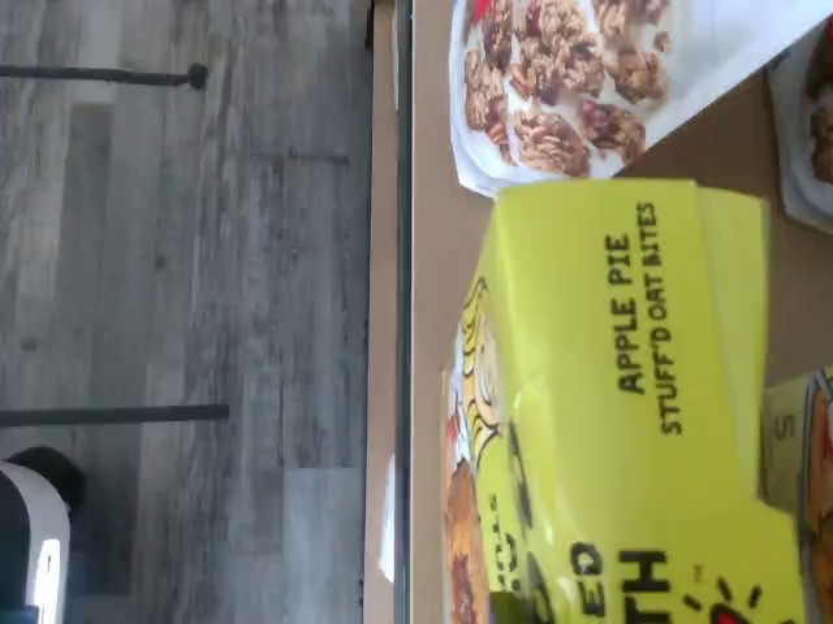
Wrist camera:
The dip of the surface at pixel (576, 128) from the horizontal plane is 89 degrees.
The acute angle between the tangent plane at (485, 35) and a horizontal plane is 80 degrees.
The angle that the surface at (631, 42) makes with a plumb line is 11 degrees.
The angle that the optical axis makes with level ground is 74 degrees.
